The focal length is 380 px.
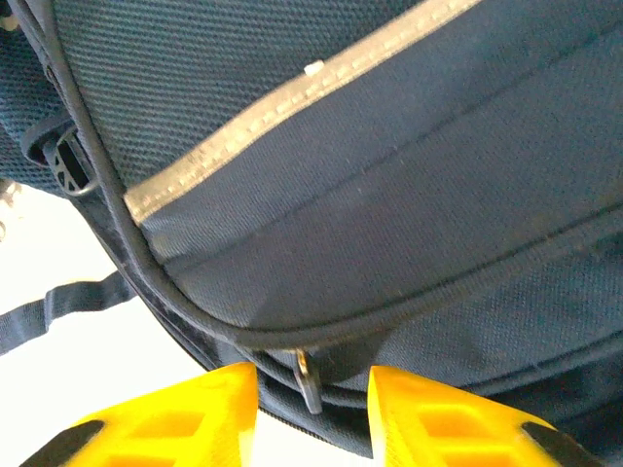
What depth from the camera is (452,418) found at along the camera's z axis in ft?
0.23

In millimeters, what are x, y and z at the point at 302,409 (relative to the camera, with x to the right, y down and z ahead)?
(-3, 52, 115)

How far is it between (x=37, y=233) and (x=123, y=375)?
4.13 inches

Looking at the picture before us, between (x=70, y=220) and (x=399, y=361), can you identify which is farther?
(x=70, y=220)

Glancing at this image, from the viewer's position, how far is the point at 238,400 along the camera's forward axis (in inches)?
2.91

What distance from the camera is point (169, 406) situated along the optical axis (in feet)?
0.23

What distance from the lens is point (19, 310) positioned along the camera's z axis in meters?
0.24

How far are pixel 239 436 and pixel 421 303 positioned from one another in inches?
1.88

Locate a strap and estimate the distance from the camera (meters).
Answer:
[58, 311], 0.235 meters

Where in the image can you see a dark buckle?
(68,165)

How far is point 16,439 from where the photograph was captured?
242mm

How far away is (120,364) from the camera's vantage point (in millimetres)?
228

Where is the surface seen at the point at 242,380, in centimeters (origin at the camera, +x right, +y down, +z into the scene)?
(-1.4, 3.0, 8.0)

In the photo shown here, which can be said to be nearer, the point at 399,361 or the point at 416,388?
the point at 416,388

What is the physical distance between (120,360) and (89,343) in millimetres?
23

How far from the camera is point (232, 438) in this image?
0.07 m

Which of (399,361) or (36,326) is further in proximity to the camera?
(36,326)

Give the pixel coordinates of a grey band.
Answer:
(292,107)

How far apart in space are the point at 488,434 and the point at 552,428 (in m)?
0.01

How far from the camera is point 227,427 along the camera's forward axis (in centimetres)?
6.5
